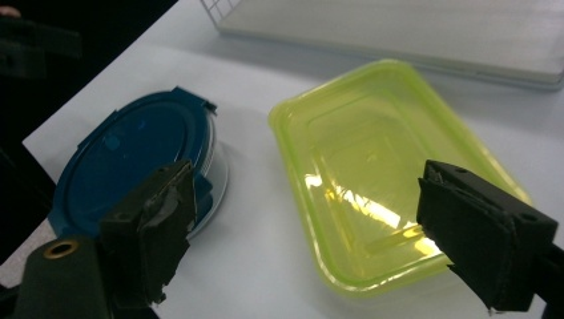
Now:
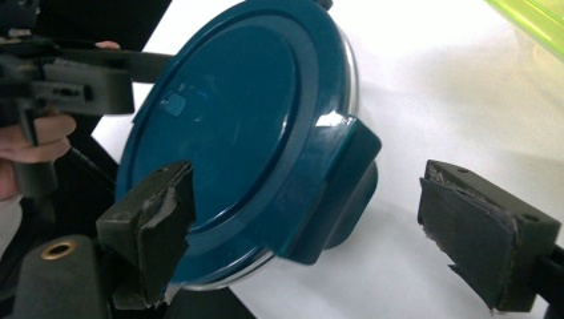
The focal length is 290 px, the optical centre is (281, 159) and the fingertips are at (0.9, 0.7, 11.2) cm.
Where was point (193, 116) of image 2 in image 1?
[122, 153]
